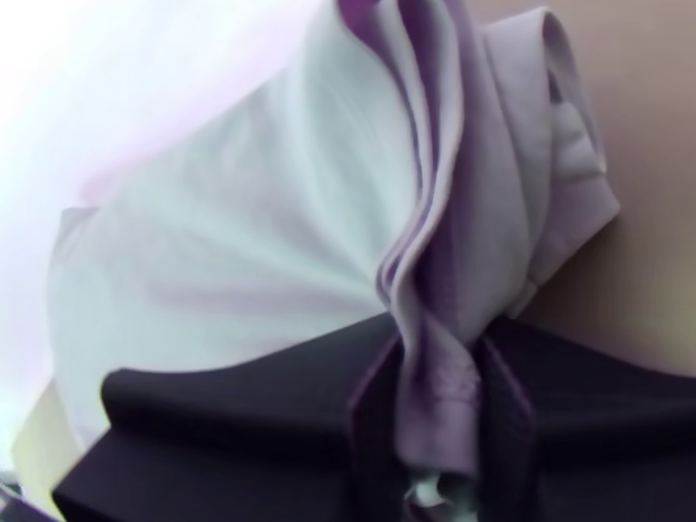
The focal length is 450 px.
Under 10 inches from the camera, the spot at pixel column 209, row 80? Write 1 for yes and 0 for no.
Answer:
1
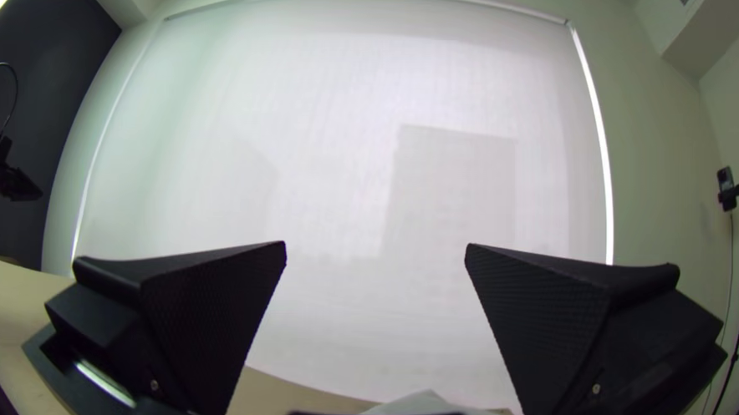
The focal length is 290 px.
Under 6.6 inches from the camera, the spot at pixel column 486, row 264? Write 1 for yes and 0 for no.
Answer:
1
